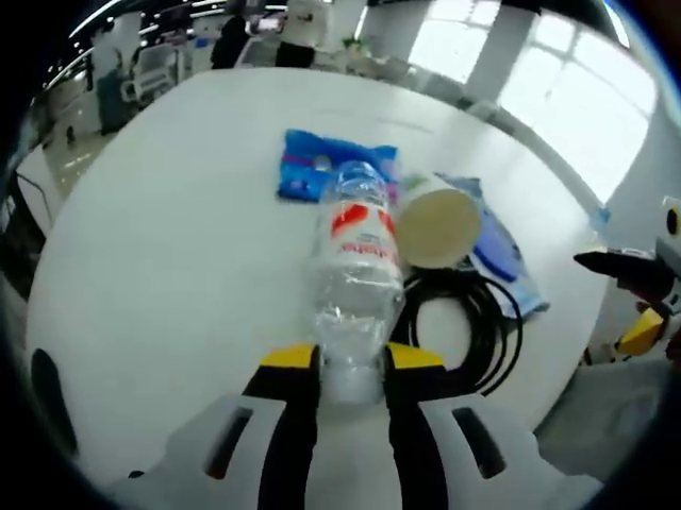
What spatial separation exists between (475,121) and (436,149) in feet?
2.829

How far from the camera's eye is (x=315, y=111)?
1.228ft

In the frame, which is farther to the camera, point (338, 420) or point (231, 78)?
point (231, 78)

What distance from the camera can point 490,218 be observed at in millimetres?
272

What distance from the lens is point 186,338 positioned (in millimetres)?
110

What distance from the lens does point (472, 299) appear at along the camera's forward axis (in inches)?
6.83

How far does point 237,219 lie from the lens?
17.8 cm

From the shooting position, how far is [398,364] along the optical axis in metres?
0.083

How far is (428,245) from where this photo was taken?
0.165 m

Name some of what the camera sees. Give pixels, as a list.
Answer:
- clear plastic bottle (354, 271)

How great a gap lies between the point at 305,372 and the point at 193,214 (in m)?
0.174

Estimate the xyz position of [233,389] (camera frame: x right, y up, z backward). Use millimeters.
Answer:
(-69, -83, -102)

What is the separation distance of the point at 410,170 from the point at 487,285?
0.196m

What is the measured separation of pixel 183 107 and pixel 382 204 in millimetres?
492

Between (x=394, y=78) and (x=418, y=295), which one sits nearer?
(x=418, y=295)

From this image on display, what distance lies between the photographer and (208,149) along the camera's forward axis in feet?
0.758

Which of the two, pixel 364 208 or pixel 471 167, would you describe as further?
pixel 471 167

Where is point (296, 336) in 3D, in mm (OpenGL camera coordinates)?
(-34, -56, -134)
